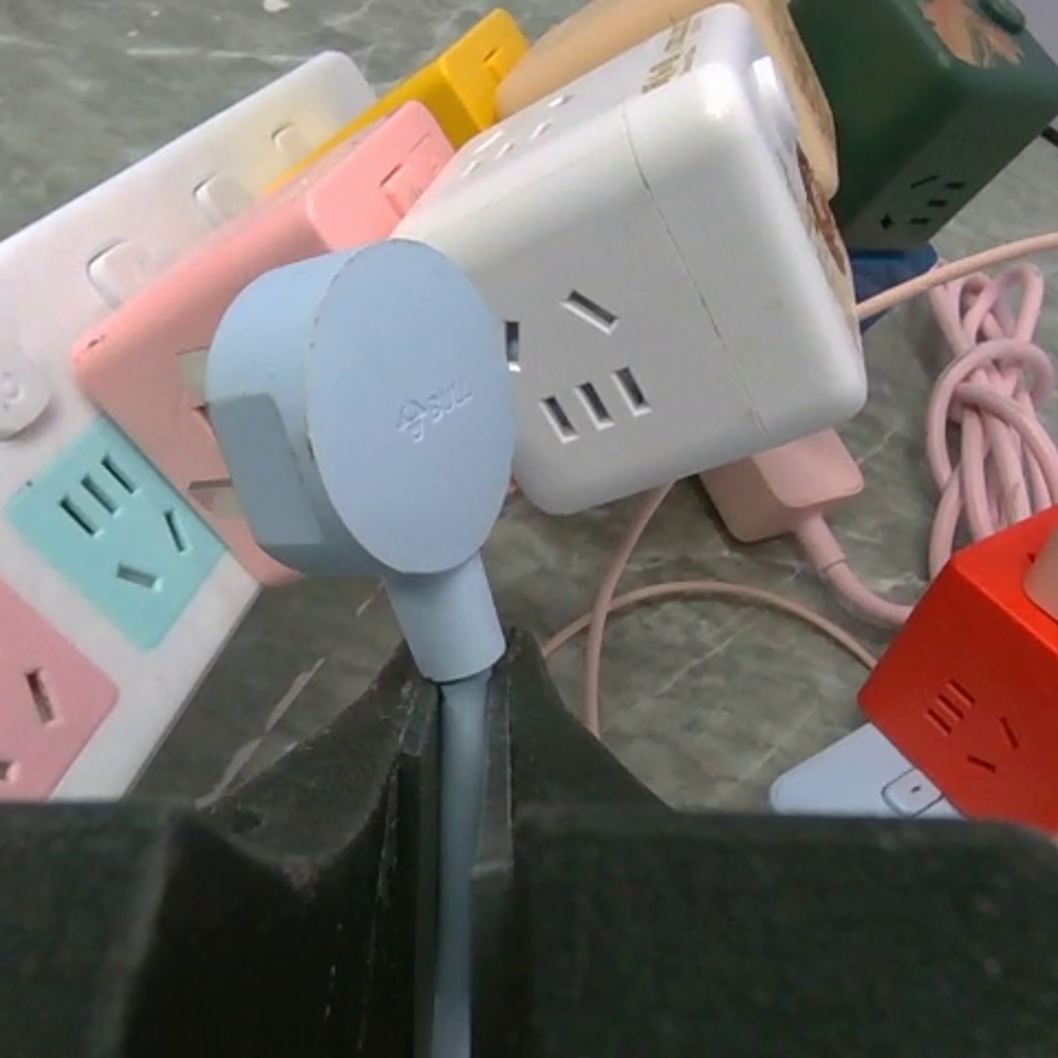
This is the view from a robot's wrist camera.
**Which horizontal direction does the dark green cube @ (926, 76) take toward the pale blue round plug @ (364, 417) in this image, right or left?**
left

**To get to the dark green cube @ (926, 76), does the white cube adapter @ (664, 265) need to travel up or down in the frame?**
up

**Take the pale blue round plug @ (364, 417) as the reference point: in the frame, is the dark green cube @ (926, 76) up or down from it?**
up

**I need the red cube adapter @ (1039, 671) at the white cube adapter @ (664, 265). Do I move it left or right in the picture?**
left

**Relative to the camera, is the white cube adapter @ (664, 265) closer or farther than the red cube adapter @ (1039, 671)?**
closer

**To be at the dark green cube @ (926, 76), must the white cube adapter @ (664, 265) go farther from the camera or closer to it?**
farther

